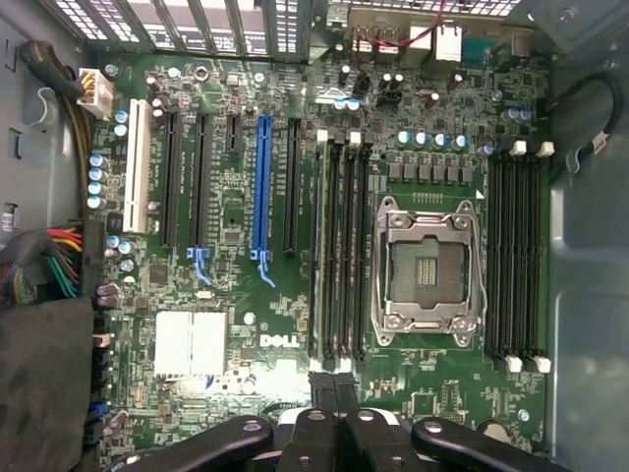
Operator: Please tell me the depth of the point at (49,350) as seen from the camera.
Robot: 19.2 cm
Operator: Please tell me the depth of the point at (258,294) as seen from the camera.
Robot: 26.4 cm
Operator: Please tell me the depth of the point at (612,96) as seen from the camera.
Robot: 22.9 cm
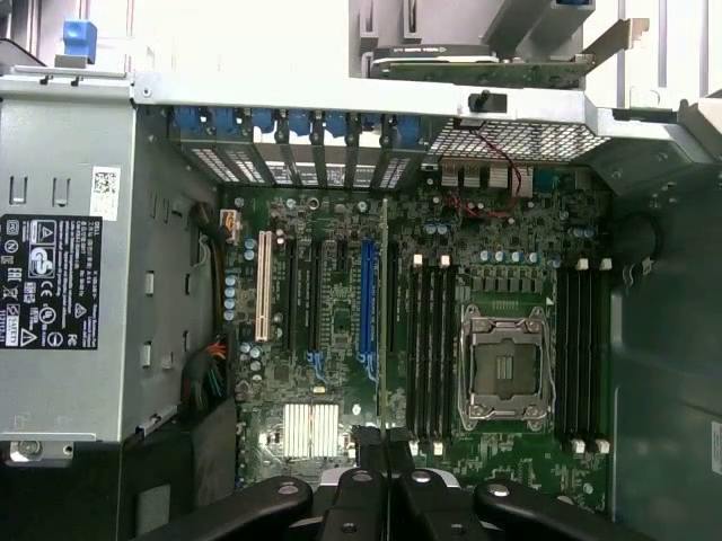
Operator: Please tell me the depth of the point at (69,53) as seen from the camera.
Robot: 21.9 cm
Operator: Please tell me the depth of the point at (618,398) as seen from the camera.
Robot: 36.2 cm
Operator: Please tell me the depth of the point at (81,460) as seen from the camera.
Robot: 20.9 cm
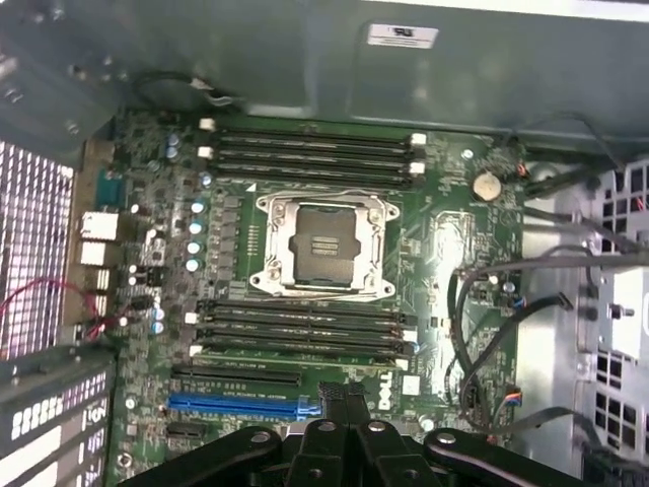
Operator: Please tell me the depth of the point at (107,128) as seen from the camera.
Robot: 28.5 cm
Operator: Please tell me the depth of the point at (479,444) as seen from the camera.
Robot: 9.9 cm
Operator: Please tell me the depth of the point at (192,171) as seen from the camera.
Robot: 29.3 cm
